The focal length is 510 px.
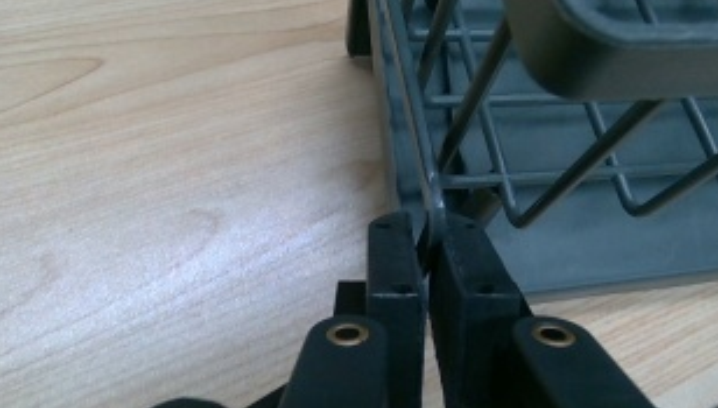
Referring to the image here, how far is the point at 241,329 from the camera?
13.2 cm

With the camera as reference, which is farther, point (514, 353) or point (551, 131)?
point (551, 131)

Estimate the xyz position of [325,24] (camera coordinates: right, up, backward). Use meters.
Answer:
(-0.012, 0.062, -0.179)

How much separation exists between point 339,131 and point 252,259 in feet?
0.162

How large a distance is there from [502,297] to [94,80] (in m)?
0.142

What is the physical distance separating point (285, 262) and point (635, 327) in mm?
104

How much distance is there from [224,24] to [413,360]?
139mm

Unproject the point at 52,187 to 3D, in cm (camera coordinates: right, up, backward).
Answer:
(-8.5, 0.4, -14.2)

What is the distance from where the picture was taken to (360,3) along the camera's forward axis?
6.02 inches

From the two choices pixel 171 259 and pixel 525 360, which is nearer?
pixel 525 360

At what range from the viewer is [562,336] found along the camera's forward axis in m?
0.069

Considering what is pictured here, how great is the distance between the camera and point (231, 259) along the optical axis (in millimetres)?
139

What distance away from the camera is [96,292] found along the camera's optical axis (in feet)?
0.430

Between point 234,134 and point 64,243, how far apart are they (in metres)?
0.055

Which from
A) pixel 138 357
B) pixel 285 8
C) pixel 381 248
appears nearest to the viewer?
pixel 381 248

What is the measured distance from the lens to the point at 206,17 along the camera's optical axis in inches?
6.83

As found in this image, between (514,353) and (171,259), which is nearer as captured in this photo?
(514,353)

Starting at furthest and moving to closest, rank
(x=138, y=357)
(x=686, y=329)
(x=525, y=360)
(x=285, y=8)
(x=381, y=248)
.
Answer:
(x=285, y=8) → (x=686, y=329) → (x=138, y=357) → (x=381, y=248) → (x=525, y=360)

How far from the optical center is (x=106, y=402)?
121 mm

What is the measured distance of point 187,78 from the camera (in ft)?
0.533

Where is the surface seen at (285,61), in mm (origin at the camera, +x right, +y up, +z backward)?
(-24, 47, -170)

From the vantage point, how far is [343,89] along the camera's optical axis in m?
0.168
